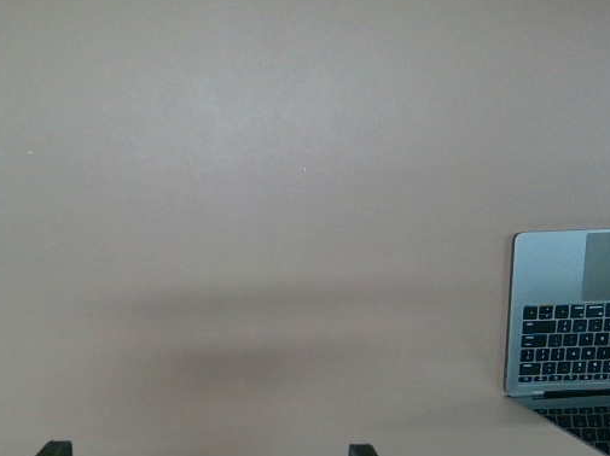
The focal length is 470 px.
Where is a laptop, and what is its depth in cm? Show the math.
Location: (564, 373)
Opposite edges: (564, 231), (564, 428)
Size in pixels = 428 − 231 = 197 px
Physical size ≈ 23.7 cm
Distance = focal length × physical size / size in pixels = 470 × 23.7 / 197 = 56.5 cm
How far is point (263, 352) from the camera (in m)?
0.59
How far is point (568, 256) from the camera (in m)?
0.56
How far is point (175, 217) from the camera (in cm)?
56.5
